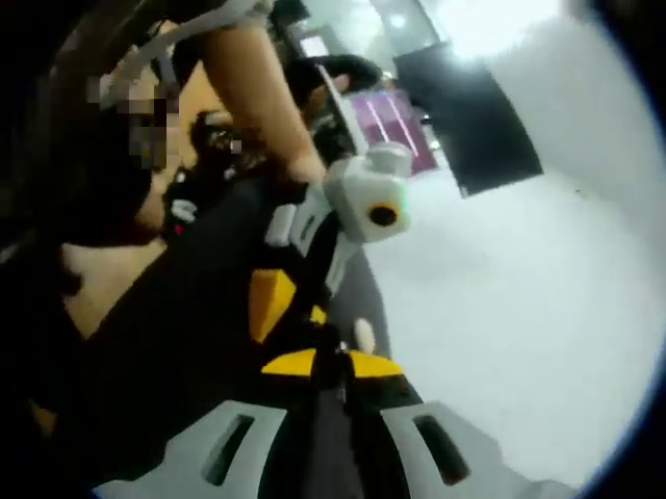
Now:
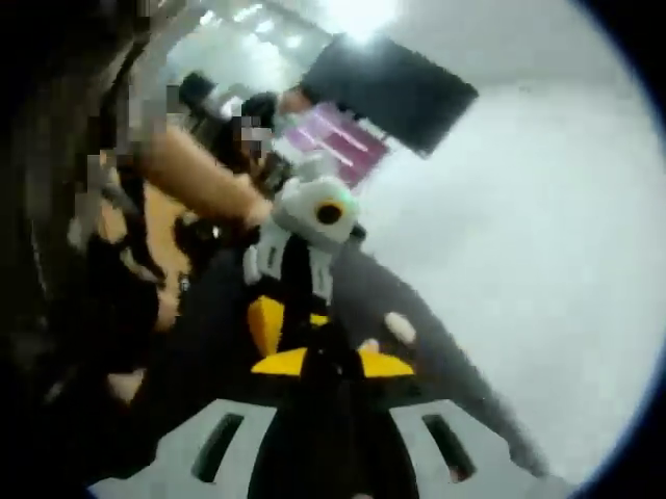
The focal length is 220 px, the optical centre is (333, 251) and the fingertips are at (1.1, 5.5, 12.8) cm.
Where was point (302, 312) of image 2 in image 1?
[307, 299]
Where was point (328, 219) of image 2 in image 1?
[378, 220]
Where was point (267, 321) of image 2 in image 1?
[276, 297]
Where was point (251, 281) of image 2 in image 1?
[274, 242]
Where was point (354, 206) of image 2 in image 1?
[408, 221]
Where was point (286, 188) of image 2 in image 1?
[351, 164]
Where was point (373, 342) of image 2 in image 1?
[343, 346]
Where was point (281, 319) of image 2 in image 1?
[289, 300]
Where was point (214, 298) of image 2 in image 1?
[219, 237]
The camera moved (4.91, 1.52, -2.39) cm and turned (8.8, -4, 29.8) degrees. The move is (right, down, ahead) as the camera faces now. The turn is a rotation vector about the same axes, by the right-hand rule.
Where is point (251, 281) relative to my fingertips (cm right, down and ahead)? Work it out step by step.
Match in image 1: (274, 242)
Lens distortion: too large to triangulate
Depth ≈ 16.5 cm
Right of the camera ≈ -6.5 cm
Down from the camera ≈ 2.4 cm
Offset = (right, down, depth) - fingertips = (-6.5, 2.4, 16.5) - (1.1, 5.5, 12.8) = (-7.6, -3.1, 3.7) cm
Is that point where the fingertips would close? no
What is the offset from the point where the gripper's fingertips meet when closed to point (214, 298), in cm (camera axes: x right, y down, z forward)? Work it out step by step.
Match in image 1: (219, 237)
Lens distortion: too large to triangulate
Depth ≈ 15.9 cm
Right of the camera ≈ -9.7 cm
Down from the camera ≈ 3.9 cm
Offset = (right, down, depth) - fingertips = (-9.7, 3.9, 15.9) - (1.1, 5.5, 12.8) = (-10.8, -1.6, 3.1) cm
Is that point where the fingertips would close? no
